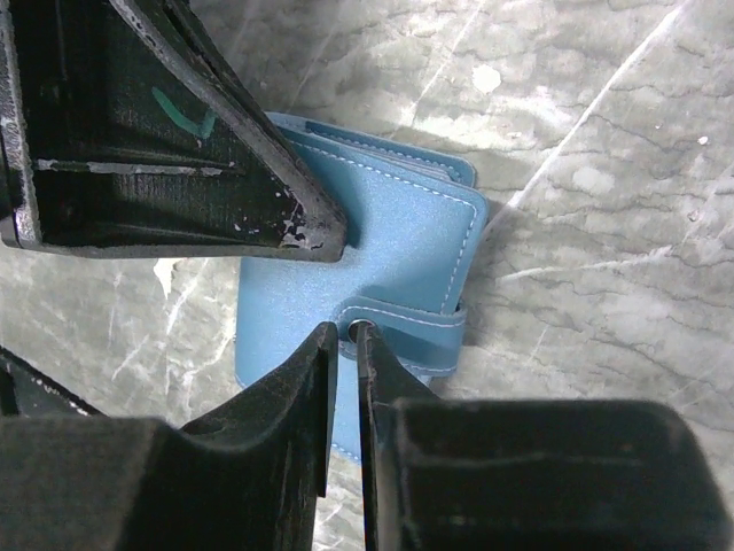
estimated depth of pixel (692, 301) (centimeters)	13.1
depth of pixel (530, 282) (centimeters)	14.9
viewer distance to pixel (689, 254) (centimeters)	12.7
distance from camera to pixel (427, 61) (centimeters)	14.1
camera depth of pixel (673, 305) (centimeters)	13.3
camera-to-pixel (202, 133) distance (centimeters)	12.8
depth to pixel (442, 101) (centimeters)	14.3
